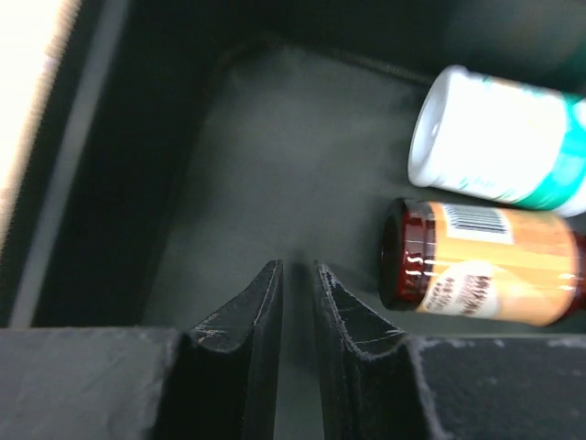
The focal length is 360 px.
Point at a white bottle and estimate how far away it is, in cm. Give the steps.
Pixel: (504, 141)
Opposite edges: (493, 200), (517, 82)
Size in the image = sqrt((517 - 493)^2 + (200 - 82)^2) = 120 px
Actual size: about 4.3 cm
Depth = focal length * actual size / size in the image = 360 * 4.3 / 120 = 12.9 cm
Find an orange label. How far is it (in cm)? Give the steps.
Pixel: (505, 263)
Opposite edges: (494, 318), (507, 209)
Size in the image = sqrt((507 - 494)^2 + (318 - 209)^2) = 110 px
Actual size: about 4.0 cm
Depth = focal length * actual size / size in the image = 360 * 4.0 / 110 = 13.1 cm
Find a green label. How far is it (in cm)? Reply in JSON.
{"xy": [562, 182], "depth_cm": 12.5}
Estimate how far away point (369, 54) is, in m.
0.163
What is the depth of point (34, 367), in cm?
3.2
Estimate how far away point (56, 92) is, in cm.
9.3
